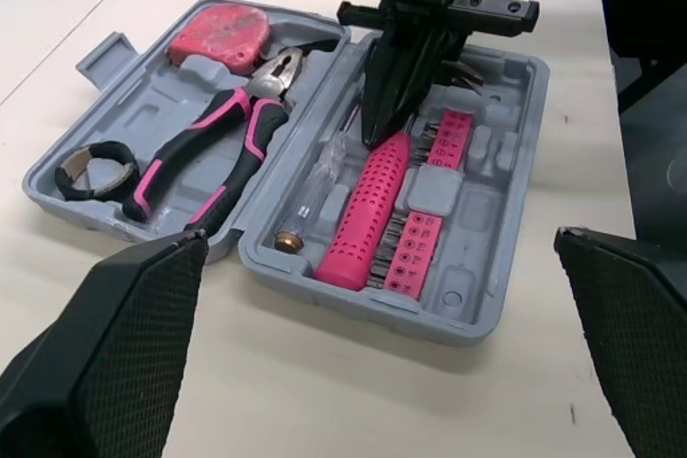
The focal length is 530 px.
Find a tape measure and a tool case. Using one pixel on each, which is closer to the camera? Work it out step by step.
Tape measure: pixel (221, 30), depth ≈ 35.4 cm
Tool case: pixel (472, 324), depth ≈ 22.1 cm
Depths: 22.1 < 35.4
Closer: tool case
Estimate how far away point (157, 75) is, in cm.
33.9
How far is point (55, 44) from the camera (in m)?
0.395
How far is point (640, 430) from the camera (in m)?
0.077
